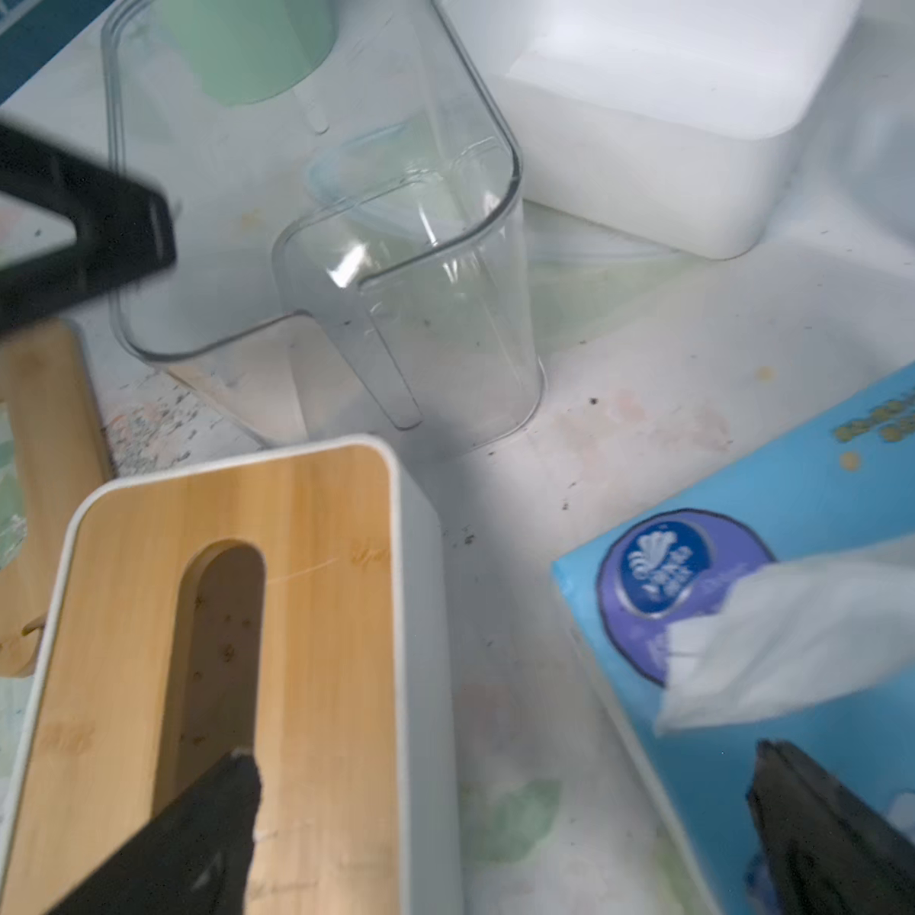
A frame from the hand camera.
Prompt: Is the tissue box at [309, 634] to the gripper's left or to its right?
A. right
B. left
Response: B. left

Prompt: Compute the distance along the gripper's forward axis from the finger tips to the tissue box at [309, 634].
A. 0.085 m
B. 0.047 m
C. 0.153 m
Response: B. 0.047 m

